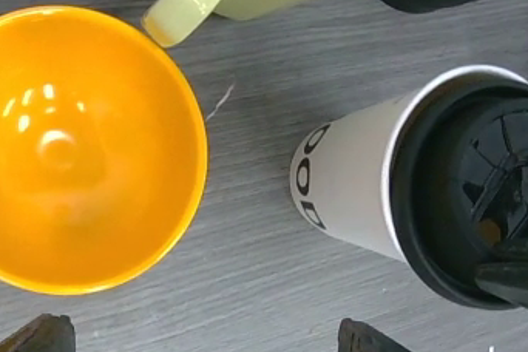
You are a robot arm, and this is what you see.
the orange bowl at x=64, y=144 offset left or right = Left 6 cm.
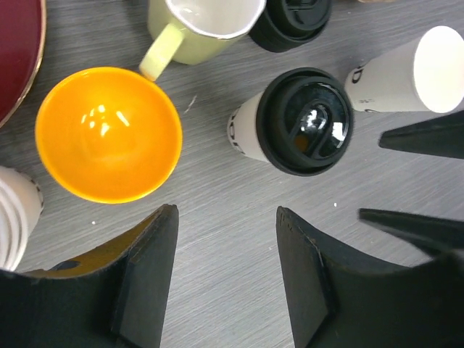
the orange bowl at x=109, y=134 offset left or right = Left 11 cm.
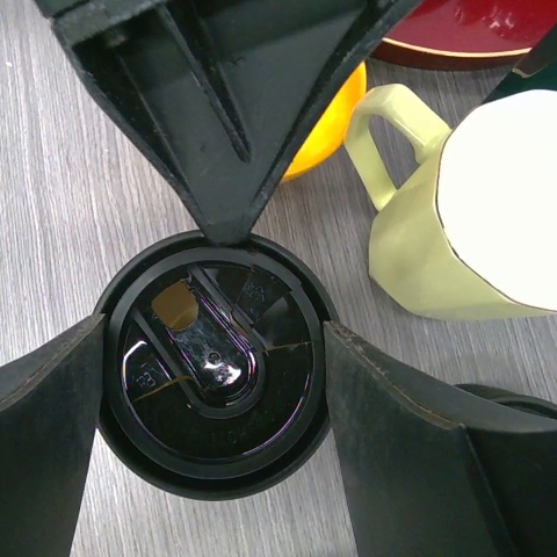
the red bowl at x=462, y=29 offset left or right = Right 16 cm.
